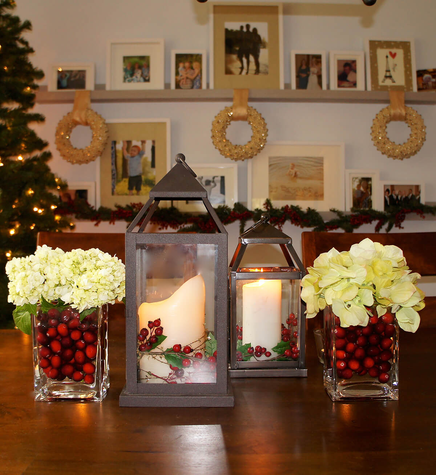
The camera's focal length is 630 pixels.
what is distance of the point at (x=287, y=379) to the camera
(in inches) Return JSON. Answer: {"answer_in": 38.0}
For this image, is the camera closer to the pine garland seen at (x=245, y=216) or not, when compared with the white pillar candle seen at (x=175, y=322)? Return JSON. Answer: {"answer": false}
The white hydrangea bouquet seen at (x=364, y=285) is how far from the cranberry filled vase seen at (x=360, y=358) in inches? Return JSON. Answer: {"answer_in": 4.1}
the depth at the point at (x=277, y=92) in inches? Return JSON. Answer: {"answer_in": 96.7}
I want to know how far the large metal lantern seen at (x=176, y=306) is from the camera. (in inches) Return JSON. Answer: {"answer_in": 34.5}
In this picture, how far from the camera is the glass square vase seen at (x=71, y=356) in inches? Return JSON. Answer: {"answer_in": 35.0}
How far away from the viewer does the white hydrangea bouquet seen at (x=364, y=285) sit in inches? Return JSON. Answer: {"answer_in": 34.3}
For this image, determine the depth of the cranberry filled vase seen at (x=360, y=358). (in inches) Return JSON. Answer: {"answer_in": 34.8}
